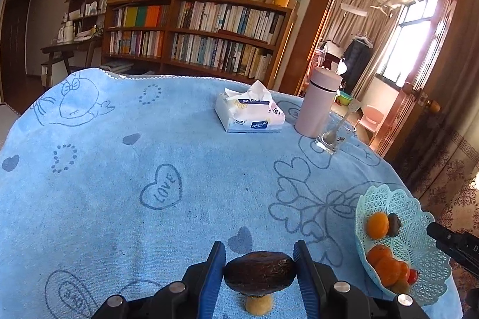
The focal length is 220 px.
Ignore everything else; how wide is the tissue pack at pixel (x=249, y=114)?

13.4 cm

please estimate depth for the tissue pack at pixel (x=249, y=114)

The depth is 39.3 cm.

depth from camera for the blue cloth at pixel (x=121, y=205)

That's 23.1 cm.

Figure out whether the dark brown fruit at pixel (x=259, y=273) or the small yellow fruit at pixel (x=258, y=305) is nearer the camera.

It looks like the dark brown fruit is nearer.

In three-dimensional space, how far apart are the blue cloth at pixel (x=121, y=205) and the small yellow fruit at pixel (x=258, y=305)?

Looks like 20.1 cm.

